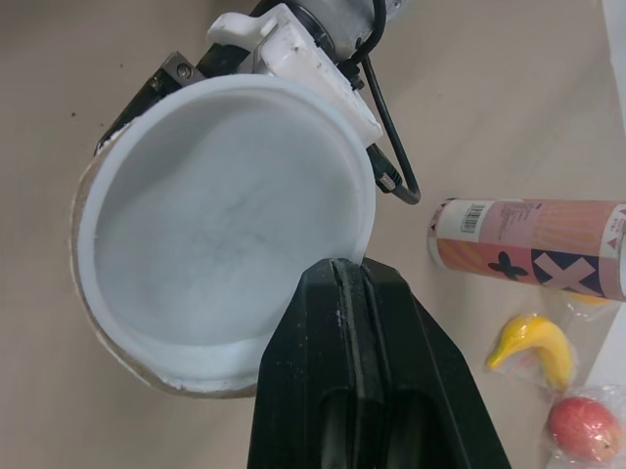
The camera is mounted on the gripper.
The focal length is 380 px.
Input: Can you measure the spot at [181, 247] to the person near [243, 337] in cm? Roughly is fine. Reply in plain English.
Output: I don't see any person in this image.
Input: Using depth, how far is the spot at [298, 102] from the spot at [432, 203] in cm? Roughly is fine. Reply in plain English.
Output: 27 cm
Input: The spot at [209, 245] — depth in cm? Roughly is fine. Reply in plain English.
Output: About 10 cm.
